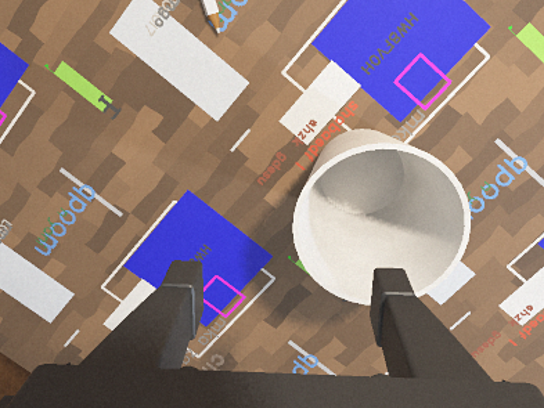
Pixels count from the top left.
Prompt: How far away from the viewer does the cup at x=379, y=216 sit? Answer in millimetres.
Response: Close to 339 mm.

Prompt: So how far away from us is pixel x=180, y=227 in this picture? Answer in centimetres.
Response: 36.5 cm or so.

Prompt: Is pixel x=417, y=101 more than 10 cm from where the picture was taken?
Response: Yes.

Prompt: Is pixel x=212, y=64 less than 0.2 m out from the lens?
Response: No.

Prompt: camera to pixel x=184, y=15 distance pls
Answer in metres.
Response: Estimated at 0.310 m.

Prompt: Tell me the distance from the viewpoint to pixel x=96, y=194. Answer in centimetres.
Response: Maybe 36.0 cm.

